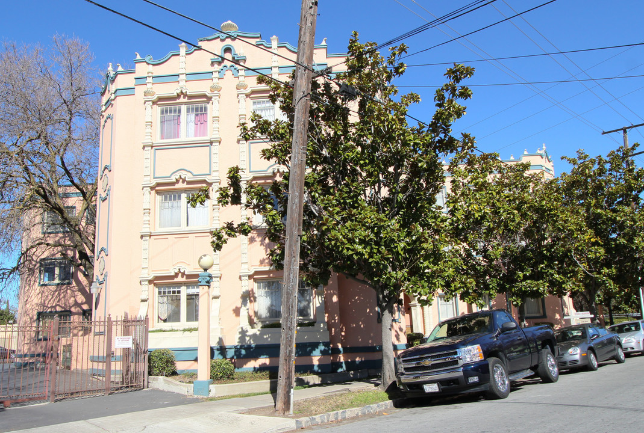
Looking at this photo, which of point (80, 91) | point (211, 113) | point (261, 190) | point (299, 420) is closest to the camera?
point (299, 420)

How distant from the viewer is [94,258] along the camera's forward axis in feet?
63.4

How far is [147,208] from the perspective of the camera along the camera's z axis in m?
16.6

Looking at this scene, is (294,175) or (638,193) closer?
(294,175)

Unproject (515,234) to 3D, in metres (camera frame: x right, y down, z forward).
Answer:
(6.23, 0.57, 16.56)

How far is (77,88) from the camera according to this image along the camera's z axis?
2208 centimetres

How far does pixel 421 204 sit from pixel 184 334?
27.4ft

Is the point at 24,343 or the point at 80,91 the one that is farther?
the point at 80,91

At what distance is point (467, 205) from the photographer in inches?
454

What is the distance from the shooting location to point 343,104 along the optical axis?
41.7 ft

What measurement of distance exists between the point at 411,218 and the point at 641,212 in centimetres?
1266

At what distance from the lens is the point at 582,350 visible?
14.5 meters

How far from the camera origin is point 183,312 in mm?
16281

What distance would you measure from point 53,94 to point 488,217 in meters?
18.3

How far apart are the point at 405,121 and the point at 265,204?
12.3 ft

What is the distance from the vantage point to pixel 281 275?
16281 millimetres

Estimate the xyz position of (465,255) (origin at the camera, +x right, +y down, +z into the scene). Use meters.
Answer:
(4.67, 1.28, 16.75)

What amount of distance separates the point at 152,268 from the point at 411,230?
910cm

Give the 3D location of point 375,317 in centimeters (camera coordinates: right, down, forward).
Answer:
(174, 329, 1672)

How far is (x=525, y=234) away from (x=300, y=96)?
9.78m

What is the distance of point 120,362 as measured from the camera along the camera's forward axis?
1562 cm

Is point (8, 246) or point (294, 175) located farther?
point (8, 246)

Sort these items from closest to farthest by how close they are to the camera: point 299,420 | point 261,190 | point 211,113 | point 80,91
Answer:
point 299,420 → point 261,190 → point 211,113 → point 80,91
